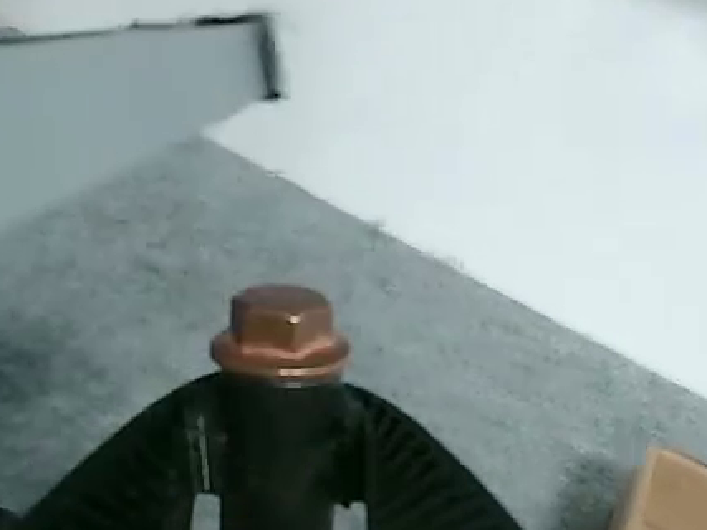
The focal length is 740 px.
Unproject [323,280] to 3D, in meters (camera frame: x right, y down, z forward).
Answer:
(-0.019, 0.010, 0.478)

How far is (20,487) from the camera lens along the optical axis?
28.2cm

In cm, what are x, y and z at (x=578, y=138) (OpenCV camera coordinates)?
(13.7, -7.7, 46.1)

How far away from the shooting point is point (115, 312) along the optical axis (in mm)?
392

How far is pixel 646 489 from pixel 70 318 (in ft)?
0.917

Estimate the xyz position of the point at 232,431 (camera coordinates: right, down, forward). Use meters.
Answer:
(-0.018, 0.025, 0.114)

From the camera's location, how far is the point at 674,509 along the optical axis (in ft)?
1.132

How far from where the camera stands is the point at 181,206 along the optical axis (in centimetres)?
51.6

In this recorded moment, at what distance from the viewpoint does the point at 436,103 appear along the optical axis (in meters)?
0.502

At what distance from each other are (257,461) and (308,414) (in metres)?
0.011

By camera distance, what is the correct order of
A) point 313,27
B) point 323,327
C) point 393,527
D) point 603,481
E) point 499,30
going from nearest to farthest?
point 393,527 < point 323,327 < point 603,481 < point 499,30 < point 313,27

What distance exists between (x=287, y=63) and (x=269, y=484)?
0.477 metres

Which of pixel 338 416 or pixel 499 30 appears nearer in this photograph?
pixel 338 416

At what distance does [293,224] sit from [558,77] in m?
0.203

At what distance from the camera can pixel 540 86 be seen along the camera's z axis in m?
0.464

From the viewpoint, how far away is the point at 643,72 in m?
0.433

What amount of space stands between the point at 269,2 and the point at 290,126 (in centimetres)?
9.1

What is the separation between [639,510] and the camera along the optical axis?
0.302 meters

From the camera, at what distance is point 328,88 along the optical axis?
0.541 metres

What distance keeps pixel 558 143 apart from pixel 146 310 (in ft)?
0.879

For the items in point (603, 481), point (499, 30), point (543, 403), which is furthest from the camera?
point (499, 30)

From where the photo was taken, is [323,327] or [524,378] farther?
[524,378]

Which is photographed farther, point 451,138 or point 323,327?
point 451,138
